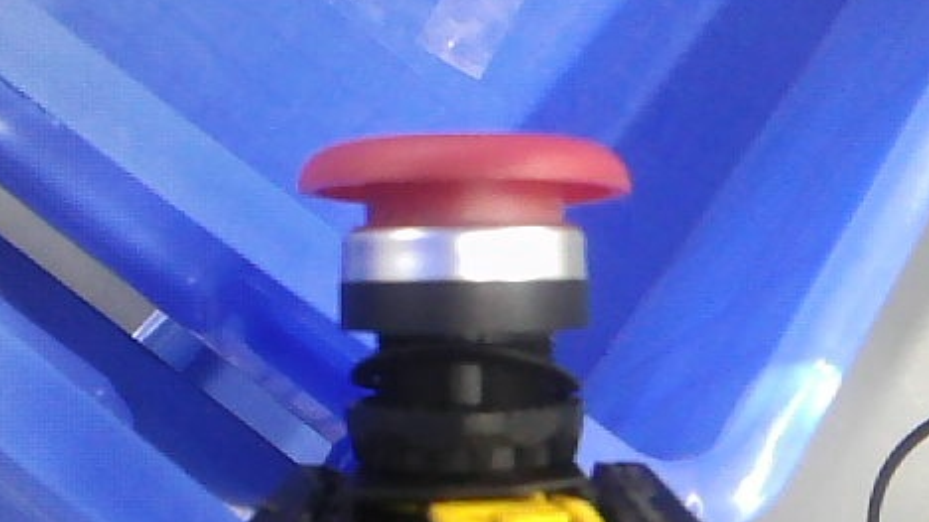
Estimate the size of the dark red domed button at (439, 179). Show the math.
Real size ≈ 3.8 cm
Opposite edges: (300, 182), (628, 177)
Apparent size = √((628 − 300)² + (182 − 177)²) = 328 px
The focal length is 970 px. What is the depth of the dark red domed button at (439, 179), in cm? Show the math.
Distance = focal length × real size ÷ apparent size = 970 × 3.8 ÷ 328 = 11.2 cm
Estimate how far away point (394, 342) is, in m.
0.11
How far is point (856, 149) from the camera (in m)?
0.26
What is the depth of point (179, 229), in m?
0.20
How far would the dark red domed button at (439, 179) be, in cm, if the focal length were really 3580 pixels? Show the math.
Distance = focal length × real size ÷ apparent size = 3580 × 3.8 ÷ 328 = 41.5 cm
